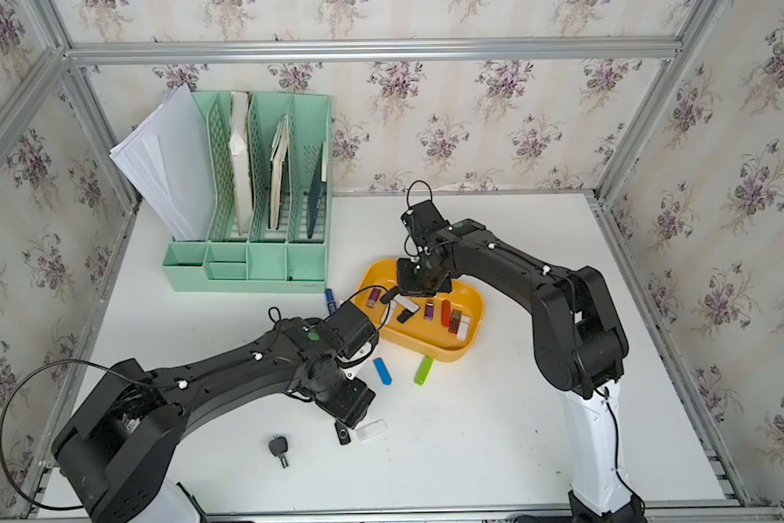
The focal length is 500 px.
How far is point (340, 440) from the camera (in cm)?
84.8
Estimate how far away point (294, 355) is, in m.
0.586
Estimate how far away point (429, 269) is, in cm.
84.6
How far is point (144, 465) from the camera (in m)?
0.422
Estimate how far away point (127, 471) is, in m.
0.426
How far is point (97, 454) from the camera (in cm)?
45.1
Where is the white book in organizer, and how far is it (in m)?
(243, 216), 1.075 m
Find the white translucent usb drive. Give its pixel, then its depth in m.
(374, 427), 0.867 m
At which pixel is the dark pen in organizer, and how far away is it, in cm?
(310, 226), 112.2 cm
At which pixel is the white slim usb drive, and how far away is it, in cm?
(412, 418), 88.2 cm
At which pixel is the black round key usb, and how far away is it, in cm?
(277, 446), 81.5 cm
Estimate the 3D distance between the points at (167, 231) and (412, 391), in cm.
58.3
